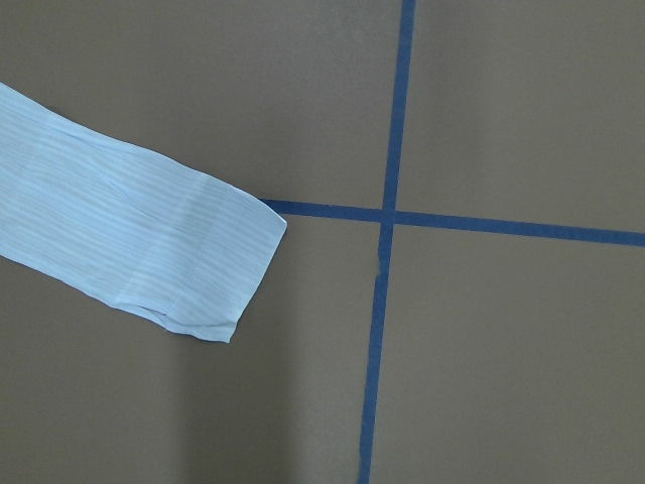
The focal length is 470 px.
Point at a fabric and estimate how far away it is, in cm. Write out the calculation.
Position in the image: (157, 239)
Edge pixels: (83, 291), (145, 149)
Size in pixels = √((145 − 83)² + (291 − 149)²) = 155 px
True size ≈ 11.9 cm
Depth = focal length × true size ÷ size in pixels = 470 × 11.9 ÷ 155 = 36.1 cm
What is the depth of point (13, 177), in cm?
35.7
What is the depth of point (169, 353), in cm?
35.8
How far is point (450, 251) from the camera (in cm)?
35.1
